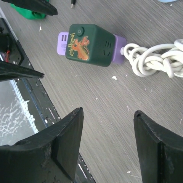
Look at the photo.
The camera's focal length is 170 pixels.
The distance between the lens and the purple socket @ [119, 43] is 284 mm.
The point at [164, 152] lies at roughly 64 mm from the camera.
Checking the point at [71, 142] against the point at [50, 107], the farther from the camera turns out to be the point at [50, 107].
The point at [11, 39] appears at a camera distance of 567 mm.
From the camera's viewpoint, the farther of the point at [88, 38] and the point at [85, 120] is the point at [85, 120].
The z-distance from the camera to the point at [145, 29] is 274 mm.
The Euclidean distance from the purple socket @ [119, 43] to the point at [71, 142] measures 221 mm.
